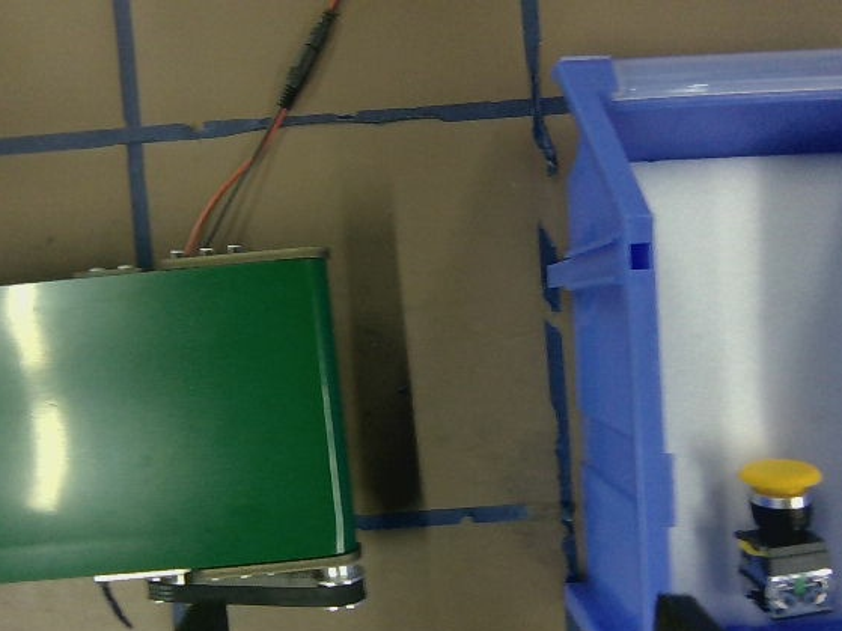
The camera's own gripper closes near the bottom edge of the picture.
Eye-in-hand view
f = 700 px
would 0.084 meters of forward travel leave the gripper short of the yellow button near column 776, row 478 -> Yep
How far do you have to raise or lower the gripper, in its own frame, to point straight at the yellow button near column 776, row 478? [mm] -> Down: 26 millimeters
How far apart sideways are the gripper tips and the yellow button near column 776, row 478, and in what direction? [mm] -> Right: 191 millimeters
